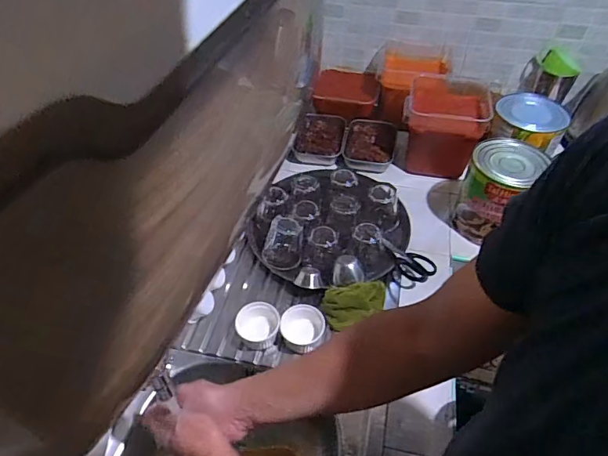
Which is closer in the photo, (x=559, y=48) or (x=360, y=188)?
(x=360, y=188)

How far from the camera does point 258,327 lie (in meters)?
0.81

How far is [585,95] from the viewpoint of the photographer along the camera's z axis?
112.4 centimetres

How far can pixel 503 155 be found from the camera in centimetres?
87.6

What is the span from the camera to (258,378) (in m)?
0.56

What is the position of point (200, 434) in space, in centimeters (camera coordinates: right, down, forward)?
(-12.7, 25.2, 53.5)

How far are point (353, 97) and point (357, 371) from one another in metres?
0.82

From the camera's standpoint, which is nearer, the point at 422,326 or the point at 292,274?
the point at 422,326

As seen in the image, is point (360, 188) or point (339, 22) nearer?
point (360, 188)

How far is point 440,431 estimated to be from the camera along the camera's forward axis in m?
0.68

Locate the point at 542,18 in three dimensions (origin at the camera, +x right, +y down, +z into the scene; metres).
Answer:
(0.594, -0.522, 1.091)

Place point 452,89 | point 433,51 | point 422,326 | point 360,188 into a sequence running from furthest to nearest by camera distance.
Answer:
point 433,51 → point 452,89 → point 360,188 → point 422,326

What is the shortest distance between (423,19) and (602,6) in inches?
16.27

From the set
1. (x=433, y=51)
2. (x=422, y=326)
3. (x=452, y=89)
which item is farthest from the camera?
(x=433, y=51)

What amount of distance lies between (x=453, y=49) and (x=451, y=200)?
1.467 feet

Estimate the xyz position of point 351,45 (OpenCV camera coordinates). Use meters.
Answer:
(0.131, -0.502, 1.208)

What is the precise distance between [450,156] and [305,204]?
1.396 ft

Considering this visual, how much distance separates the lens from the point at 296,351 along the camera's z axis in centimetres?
77.4

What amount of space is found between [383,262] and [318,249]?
0.13m

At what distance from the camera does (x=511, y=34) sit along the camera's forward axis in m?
1.13

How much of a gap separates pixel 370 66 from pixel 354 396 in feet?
3.27

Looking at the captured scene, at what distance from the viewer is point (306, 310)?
78.9 cm

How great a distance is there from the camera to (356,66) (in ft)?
4.15
